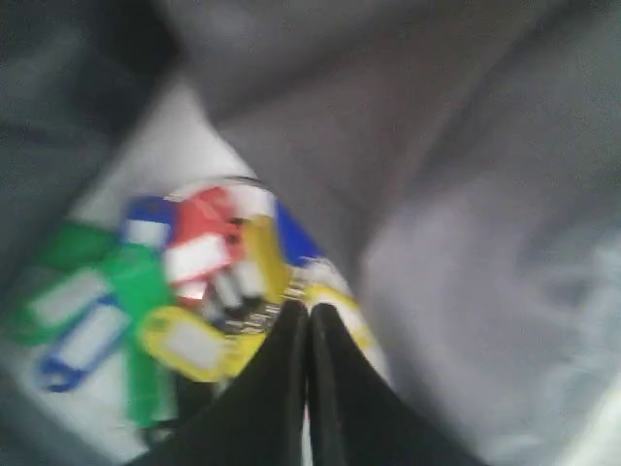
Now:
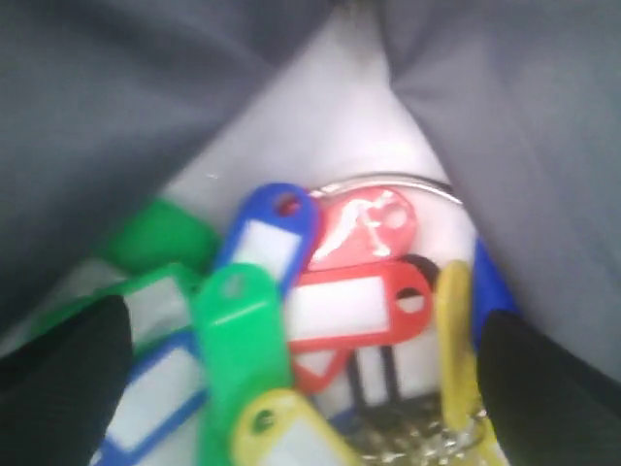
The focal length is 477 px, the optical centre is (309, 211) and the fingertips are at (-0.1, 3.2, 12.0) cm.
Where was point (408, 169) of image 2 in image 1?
[230, 173]
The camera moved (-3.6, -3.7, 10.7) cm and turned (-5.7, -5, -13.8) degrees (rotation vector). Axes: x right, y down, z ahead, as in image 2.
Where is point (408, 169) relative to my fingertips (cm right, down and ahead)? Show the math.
Match in image 1: (230, 173)
Lens distortion: small
With the camera's turn undone = (230, 173) rotated by (5.7, 5, 13.8) degrees = (288, 113)
Shift in x = 288 − 408 = -120 px
Pixels from centre = 288 − 309 = -21 px
Depth = (focal length × move right − pixels from centre × move ahead) ÷ shift = (477 × (-3.6) − (-21) × 10.7) ÷ (-120) = (-1717.2 − (-224.7)) ÷ (-120) = -1492.5 ÷ (-120) = 12.4 cm
Right of the camera = (x − centre x) × depth ÷ focal length = (408 − 309) × 12.4 ÷ 477 = 2.6 cm
Down from the camera = (y − centre y) × depth ÷ focal length = (169 − 211) × 12.4 ÷ 477 = -1.1 cm
Offset = (right, down, depth) − fingertips = (2.6, -1.1, 12.4) − (-0.1, 3.2, 12.0) = (2.7, -4.3, 0.4) cm
If I closed now, would that point be between the fingertips? no
